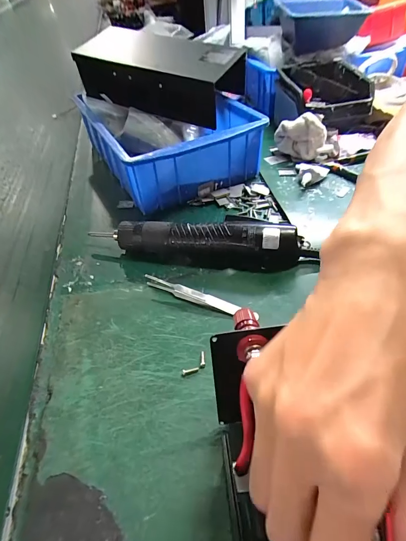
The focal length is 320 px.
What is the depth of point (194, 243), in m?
0.332
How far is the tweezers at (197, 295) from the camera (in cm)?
31.1
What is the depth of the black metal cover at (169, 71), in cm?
47.5
